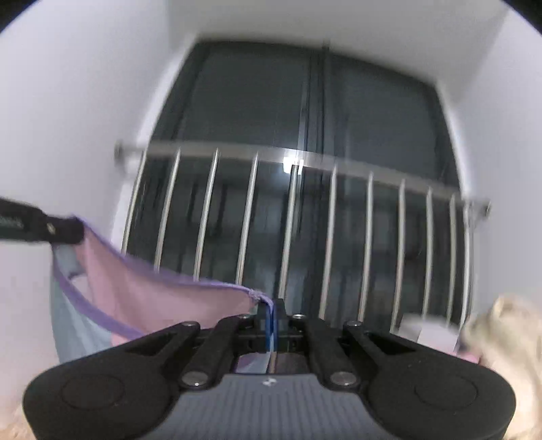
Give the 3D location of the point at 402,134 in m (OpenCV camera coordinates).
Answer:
(0.602, -0.505, 0.962)

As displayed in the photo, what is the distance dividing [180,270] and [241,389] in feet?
2.63

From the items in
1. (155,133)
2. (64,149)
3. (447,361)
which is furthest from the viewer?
(155,133)

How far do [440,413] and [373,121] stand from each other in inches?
46.36

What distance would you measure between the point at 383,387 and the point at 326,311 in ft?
2.52

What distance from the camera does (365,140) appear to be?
0.94 meters

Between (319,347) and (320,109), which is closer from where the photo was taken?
(319,347)

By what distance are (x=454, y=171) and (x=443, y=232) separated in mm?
384

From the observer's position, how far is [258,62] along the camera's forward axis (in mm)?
1008

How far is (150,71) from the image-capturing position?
82.7 centimetres

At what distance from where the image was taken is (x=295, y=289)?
823 mm

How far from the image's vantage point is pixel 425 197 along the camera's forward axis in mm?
840

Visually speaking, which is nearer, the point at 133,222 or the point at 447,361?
the point at 447,361

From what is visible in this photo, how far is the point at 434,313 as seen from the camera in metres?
0.77

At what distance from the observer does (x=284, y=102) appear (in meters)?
0.97

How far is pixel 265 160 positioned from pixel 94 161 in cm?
59.0

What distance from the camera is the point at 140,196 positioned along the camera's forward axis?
831mm

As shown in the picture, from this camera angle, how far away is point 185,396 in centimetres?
4.9

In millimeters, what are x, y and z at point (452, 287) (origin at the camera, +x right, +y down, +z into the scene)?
(698, 163, 775)

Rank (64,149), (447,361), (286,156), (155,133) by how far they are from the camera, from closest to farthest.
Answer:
(447,361) → (64,149) → (286,156) → (155,133)

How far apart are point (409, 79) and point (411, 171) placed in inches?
25.55

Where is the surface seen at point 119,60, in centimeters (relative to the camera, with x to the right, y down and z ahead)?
(-54.4, -66.6, 60.2)

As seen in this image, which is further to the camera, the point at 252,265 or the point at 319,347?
the point at 252,265
